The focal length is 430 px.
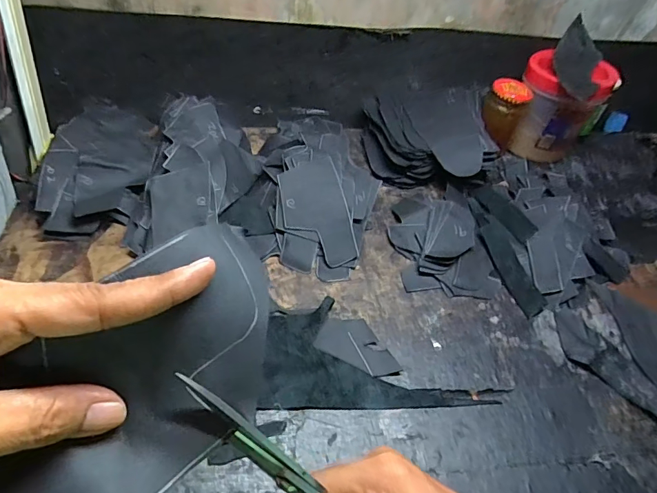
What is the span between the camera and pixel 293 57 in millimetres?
700

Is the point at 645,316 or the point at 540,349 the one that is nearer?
the point at 540,349

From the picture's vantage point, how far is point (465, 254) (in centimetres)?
54.8

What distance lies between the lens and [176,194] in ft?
1.677

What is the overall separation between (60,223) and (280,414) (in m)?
0.340

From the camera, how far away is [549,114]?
2.192 ft

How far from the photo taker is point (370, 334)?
1.553 ft

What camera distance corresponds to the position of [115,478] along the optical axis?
0.163m

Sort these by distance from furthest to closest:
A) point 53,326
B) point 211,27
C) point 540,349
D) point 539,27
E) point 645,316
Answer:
point 539,27, point 211,27, point 645,316, point 540,349, point 53,326

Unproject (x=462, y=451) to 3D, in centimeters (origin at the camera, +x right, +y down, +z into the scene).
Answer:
(12.0, 18.5, 40.5)

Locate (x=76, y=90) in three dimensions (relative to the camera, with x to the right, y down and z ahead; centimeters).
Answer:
(-41.9, -25.8, 68.5)

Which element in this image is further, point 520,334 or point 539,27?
point 539,27

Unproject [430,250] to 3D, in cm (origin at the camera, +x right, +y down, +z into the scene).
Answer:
(12.3, 0.5, 54.1)

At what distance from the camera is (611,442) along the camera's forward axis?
1.420ft

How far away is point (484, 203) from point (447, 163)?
0.258 feet

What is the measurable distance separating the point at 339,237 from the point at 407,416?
0.711 feet

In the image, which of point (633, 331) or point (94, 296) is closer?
point (94, 296)

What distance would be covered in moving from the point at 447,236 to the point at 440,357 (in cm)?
15.5

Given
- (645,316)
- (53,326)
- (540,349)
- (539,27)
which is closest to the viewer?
(53,326)

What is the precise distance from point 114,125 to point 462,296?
505 mm

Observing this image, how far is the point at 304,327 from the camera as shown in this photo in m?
0.456

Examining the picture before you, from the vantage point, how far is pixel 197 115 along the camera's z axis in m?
0.578

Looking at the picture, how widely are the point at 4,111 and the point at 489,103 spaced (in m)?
0.700
